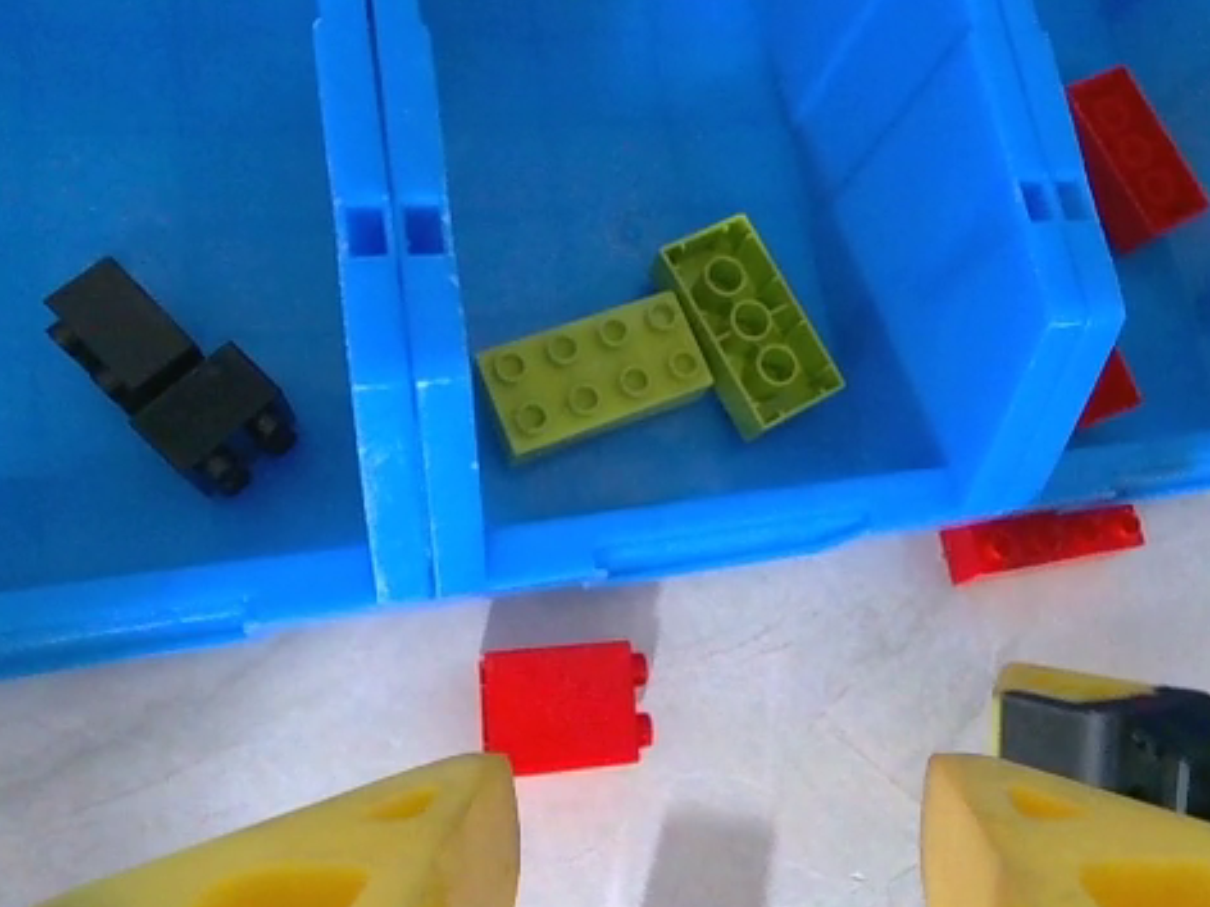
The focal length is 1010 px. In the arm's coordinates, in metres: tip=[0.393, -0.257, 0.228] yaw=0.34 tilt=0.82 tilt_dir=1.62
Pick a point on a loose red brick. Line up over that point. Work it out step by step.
Loose red brick: pixel (565, 705)
Spot straight below the gripper: (499, 786)
Gap right in the picture: about 0.012 m
Gap up in the picture: about 0.020 m
Picture right, in the arm's axes = (cos(yaw), sin(yaw)) = (cos(0.34), sin(0.34)) = (0.943, 0.333)
Picture up, in the arm's axes = (-sin(yaw), cos(yaw)) = (-0.333, 0.943)
Move = gap right * picture right + gap up * picture up = 0.012 * (0.943, 0.333) + 0.020 * (-0.333, 0.943) = (0.005, 0.023) m
Goal = tip + move = (0.393, -0.257) + (0.005, 0.023) = (0.398, -0.234) m
Distance to move = sqrt(0.005^2 + 0.023^2) = 0.024 m
Already lined up (within 0.02 m)? 0.024 >= 0.02, so no
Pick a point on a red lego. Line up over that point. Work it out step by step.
Red lego: pixel (1136, 155)
Spot straight below the gripper: (499, 786)
Gap right in the picture: about 0.216 m
Gap up in the picture: about 0.218 m
Picture right, in the arm's axes = (cos(yaw), sin(yaw)) = (cos(0.34), sin(0.34)) = (0.943, 0.333)
Picture up, in the arm's axes = (-sin(yaw), cos(yaw)) = (-0.333, 0.943)
Move = gap right * picture right + gap up * picture up = 0.216 * (0.943, 0.333) + 0.218 * (-0.333, 0.943) = (0.131, 0.278) m
Goal = tip + move = (0.393, -0.257) + (0.131, 0.278) = (0.524, 0.021) m
Distance to move = sqrt(0.131^2 + 0.278^2) = 0.307 m
Already lined up (within 0.02 m)? 0.307 >= 0.02, so no
